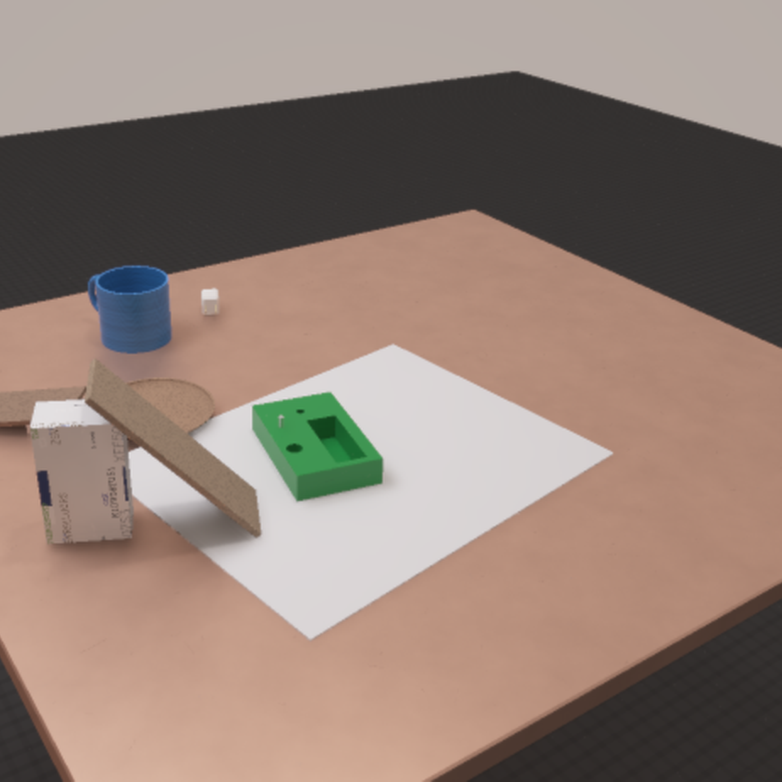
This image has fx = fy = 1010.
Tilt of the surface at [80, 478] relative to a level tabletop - 90 deg
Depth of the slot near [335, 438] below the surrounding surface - 0.028 meters
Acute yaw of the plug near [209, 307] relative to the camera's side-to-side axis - 80 deg
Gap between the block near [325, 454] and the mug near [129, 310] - 0.237 meters
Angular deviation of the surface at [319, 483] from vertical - 0 deg
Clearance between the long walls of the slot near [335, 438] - 0.034 meters
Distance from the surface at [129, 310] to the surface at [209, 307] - 0.150 meters
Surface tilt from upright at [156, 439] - 43 deg
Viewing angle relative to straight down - 61 deg
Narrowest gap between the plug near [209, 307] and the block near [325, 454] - 0.287 meters
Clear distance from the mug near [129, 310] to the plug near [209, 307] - 0.054 meters
